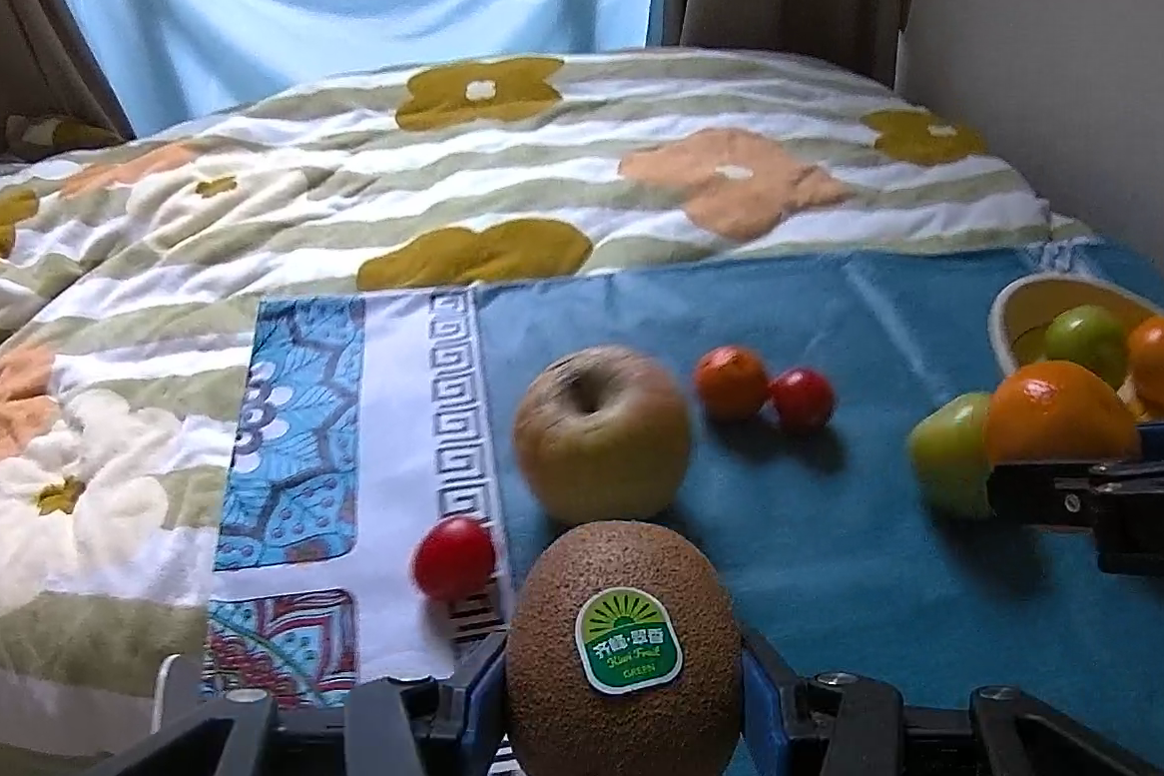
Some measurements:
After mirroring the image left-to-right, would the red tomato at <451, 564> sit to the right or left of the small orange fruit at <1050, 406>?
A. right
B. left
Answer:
A.
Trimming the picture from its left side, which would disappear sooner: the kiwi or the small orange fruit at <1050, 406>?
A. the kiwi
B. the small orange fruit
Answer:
A.
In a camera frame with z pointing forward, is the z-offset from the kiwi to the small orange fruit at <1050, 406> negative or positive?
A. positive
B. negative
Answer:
A.
